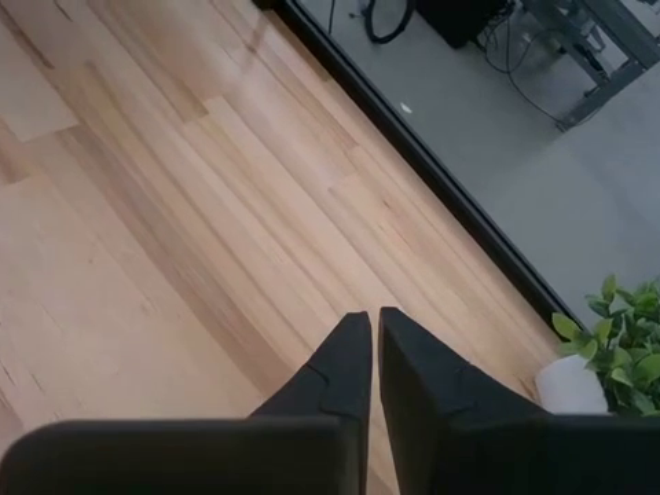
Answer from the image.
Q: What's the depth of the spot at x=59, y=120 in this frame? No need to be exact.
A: Estimated at 32 cm.
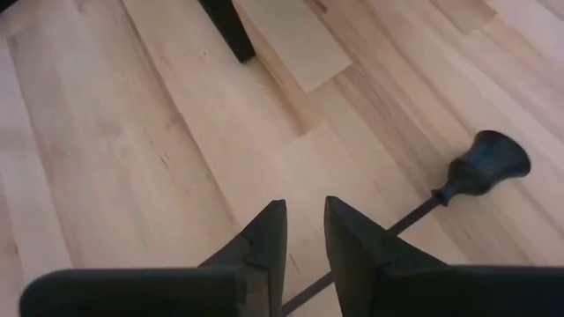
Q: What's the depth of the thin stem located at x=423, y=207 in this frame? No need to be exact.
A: Estimated at 18 cm.
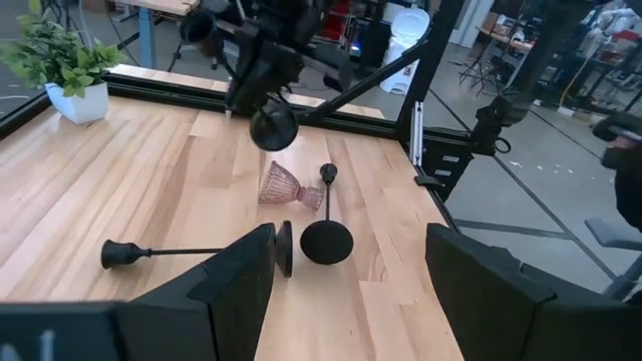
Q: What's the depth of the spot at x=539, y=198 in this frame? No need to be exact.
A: Estimated at 270 cm.
